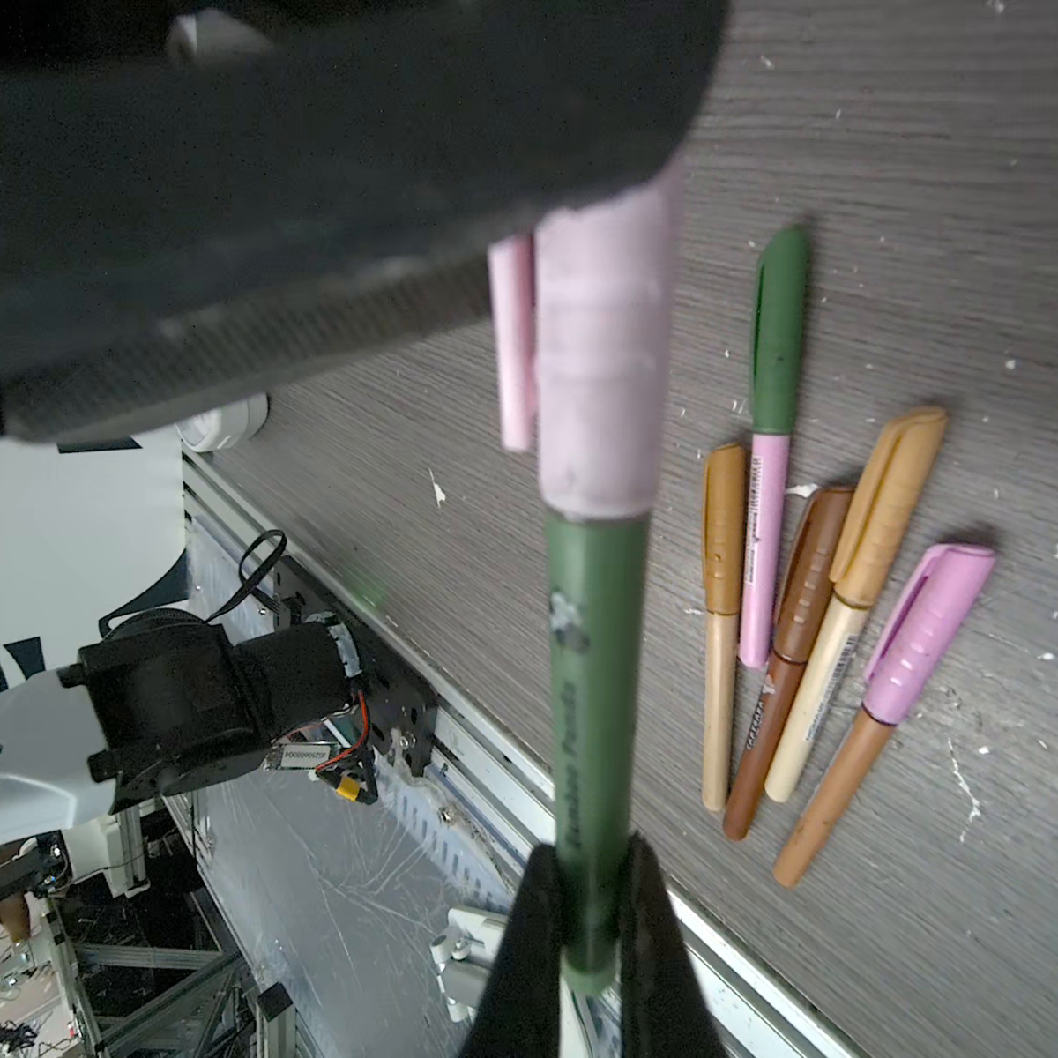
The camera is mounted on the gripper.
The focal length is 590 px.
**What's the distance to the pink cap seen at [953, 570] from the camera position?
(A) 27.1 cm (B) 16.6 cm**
(B) 16.6 cm

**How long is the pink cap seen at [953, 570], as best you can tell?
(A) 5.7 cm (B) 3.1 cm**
(A) 5.7 cm

